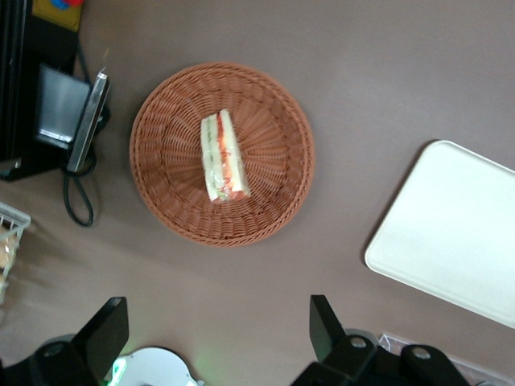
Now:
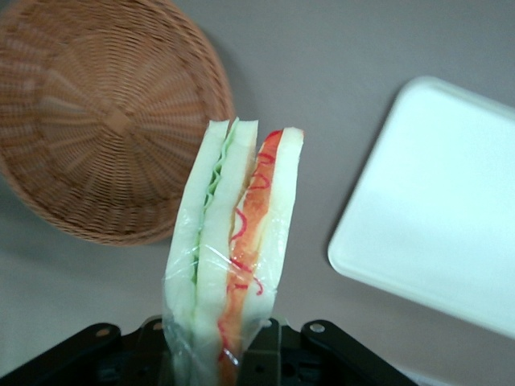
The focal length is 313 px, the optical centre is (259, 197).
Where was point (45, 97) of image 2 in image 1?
[169, 137]
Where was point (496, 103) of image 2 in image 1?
[490, 156]
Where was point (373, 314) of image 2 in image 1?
[393, 301]
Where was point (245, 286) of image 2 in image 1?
moved
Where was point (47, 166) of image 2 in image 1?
[165, 186]
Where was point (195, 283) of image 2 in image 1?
moved
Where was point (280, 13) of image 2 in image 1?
[346, 87]
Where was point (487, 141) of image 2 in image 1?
[482, 182]
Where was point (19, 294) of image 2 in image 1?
[125, 279]
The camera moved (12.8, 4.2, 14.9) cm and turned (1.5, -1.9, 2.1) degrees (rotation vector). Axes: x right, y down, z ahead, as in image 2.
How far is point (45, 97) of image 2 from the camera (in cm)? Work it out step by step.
Match in image 1: (169, 137)
Lens distortion: small
Without the rotation = (169, 137) rotated by (-1.5, 1.9, -2.1) degrees = (179, 149)
Shift in x = 179 - 45 = 134 px
Pixels from centre = 179 - 259 = -80 px
Depth = (focal length × move right - pixels from centre × move ahead) / shift = (313 × 12.8 - (-80) × 14.9) / 134 = (4006.4 - (-1192)) / 134 = 5198.4 / 134 = 38.8 cm
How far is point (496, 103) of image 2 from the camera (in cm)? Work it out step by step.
Match in image 1: (490, 156)
Lens distortion: small
Without the rotation = (490, 156) rotated by (-1.5, 1.9, -2.1) degrees = (504, 155)
Shift in y = 155 - 103 = 52 px
Pixels from centre = 155 - 197 = -42 px
Depth = (focal length × move down - pixels from centre × move ahead) / shift = (313 × 4.2 - (-42) × 14.9) / 52 = (1314.6 - (-625.8)) / 52 = 1940.4 / 52 = 37.3 cm
